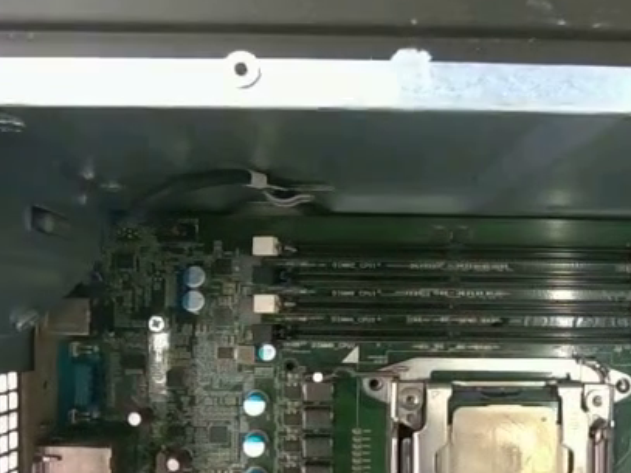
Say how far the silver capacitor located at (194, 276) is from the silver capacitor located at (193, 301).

9 mm

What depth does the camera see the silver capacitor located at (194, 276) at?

223 mm

